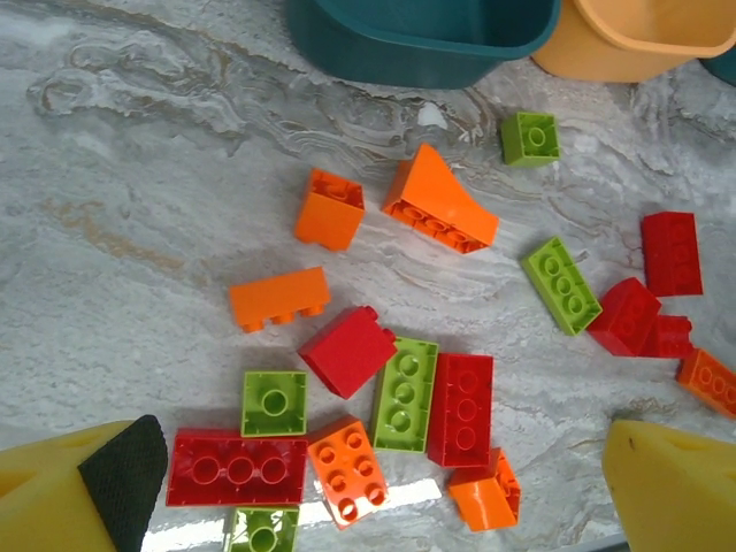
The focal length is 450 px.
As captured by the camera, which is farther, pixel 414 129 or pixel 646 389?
pixel 646 389

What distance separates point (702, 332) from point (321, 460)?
0.33 m

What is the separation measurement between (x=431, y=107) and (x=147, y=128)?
17.5 centimetres

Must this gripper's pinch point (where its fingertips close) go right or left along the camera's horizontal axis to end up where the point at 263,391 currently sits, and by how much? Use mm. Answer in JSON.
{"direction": "left", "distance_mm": 56}

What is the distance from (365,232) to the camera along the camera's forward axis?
0.28m

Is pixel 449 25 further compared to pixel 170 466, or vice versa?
pixel 449 25

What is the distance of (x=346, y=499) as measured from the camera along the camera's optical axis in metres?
0.23

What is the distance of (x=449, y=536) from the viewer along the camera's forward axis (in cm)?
27.2

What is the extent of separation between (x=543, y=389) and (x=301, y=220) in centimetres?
19.9

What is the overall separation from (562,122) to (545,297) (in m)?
0.14

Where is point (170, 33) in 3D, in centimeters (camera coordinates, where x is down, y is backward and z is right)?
(-13.6, -25.0, -11.3)

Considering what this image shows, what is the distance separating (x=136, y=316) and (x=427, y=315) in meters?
0.16

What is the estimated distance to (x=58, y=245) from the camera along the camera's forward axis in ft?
0.72

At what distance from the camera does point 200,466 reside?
0.697 feet

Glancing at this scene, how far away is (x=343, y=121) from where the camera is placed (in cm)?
27.9

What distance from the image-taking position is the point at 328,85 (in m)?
0.28

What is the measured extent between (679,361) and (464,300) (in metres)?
0.20

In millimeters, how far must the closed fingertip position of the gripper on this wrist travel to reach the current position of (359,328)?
143

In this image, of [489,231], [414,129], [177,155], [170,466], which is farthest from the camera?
[414,129]

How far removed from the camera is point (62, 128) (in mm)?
226

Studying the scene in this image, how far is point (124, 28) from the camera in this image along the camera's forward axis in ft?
0.79

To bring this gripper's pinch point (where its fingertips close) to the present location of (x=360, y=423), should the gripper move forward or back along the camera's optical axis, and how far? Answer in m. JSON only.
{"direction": "forward", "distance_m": 0.151}

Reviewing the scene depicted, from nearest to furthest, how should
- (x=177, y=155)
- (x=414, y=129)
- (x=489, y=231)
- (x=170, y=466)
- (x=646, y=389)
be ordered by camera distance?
(x=170, y=466) < (x=177, y=155) < (x=489, y=231) < (x=414, y=129) < (x=646, y=389)

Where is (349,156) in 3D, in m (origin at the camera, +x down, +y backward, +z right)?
(-0.074, -0.278, -0.015)

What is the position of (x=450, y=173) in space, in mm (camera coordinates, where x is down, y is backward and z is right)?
(-61, -264, 45)

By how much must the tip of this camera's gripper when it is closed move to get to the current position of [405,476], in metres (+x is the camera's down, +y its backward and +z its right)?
(0.084, -0.174, 0.018)

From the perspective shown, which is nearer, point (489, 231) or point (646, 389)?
point (489, 231)
